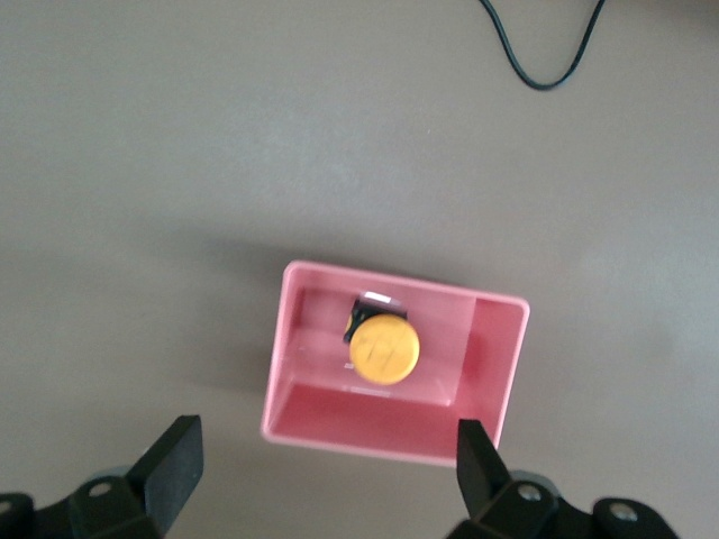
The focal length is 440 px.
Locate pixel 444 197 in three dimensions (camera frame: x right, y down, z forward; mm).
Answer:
(58, -53, 310)

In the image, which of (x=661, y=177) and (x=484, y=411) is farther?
(x=661, y=177)

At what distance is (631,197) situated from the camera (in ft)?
1.040

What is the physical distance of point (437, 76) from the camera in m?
0.298

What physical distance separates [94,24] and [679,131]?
41.0 cm

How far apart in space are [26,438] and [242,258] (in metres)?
0.208

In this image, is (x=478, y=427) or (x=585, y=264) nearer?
(x=478, y=427)

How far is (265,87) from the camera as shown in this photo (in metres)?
0.293

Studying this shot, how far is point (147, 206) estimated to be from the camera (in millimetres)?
299

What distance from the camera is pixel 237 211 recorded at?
0.304 metres

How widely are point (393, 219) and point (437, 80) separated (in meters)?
0.100

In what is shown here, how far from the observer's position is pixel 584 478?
0.345m

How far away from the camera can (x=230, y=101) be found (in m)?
0.293

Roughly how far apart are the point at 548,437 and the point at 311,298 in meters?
0.216

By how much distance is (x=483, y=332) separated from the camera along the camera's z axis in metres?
0.300

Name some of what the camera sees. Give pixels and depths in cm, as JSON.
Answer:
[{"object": "pink tray", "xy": [371, 413], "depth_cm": 30.5}, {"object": "yellow button", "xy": [382, 349], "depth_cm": 23.7}]

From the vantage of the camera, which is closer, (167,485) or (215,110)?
(167,485)

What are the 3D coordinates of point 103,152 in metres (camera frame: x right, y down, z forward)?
(-0.176, -0.081, 0.293)
